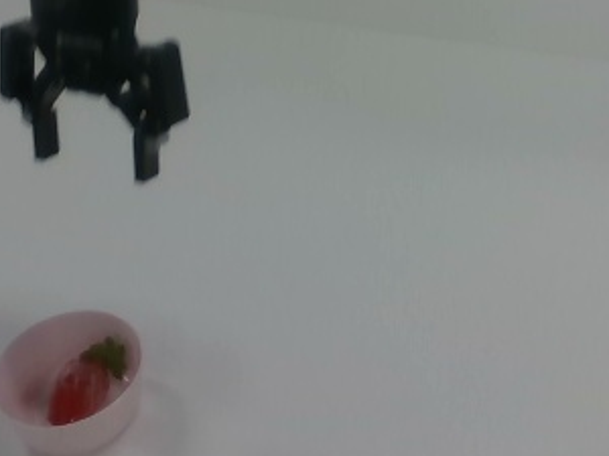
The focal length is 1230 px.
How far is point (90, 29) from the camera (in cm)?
82.6
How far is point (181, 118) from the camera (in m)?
0.85
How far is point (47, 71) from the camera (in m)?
0.87
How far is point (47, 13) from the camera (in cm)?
82.8
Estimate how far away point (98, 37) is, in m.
0.84
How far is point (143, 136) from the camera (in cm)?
85.5
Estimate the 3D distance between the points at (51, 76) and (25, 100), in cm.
4.1
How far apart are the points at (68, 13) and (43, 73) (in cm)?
7.1
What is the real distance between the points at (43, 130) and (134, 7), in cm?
12.9
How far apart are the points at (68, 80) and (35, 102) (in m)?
0.04
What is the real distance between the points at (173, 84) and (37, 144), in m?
0.13
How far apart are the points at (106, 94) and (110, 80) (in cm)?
1.0
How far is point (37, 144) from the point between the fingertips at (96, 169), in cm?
4.9
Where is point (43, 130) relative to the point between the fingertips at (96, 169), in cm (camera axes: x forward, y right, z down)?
1.1, -4.0, -2.8
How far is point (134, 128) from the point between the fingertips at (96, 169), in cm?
6.6
